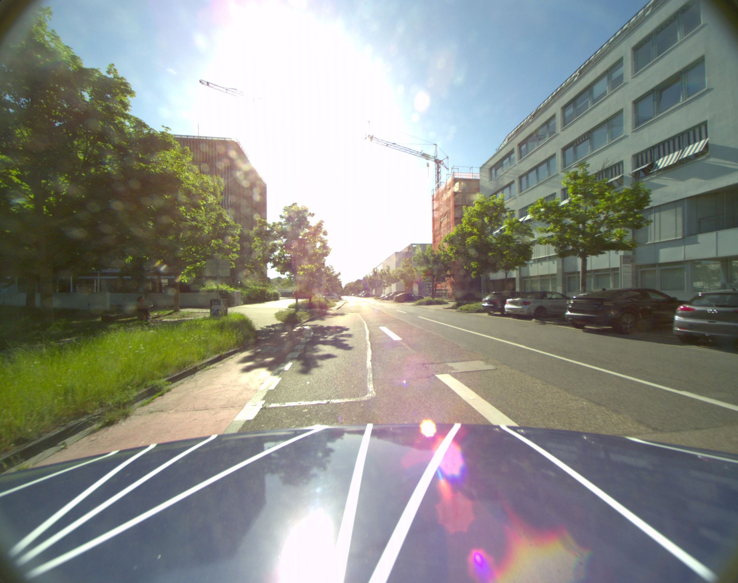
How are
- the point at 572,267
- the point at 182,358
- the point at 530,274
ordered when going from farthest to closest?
the point at 530,274, the point at 572,267, the point at 182,358

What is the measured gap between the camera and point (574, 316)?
947 centimetres

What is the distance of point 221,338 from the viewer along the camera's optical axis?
24.2 ft

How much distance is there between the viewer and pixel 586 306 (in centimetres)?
909

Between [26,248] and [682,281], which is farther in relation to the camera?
[682,281]

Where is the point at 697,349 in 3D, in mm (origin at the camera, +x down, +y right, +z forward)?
(1465, 8687, 6873)

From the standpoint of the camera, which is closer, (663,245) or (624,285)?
(624,285)

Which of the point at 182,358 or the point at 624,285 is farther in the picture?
the point at 624,285

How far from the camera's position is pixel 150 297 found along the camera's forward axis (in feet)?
74.5

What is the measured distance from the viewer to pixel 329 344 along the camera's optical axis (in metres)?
8.38

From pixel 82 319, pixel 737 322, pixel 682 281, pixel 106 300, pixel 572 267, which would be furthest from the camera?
pixel 572 267

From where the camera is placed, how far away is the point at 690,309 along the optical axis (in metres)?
6.74

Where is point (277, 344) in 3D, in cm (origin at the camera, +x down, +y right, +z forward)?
(165, -311, 867)

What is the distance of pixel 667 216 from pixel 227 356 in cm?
2367

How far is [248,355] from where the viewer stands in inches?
281

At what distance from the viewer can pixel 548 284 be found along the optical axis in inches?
978

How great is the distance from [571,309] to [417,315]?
8.56 m

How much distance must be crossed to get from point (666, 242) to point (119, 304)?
4015 cm

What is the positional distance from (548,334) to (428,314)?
8.32 m

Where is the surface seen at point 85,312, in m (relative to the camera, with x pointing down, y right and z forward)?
(1.17, -17.96, 16.34)

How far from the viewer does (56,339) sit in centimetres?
815

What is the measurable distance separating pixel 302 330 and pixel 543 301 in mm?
11958

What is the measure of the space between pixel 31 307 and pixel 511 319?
90.5 ft
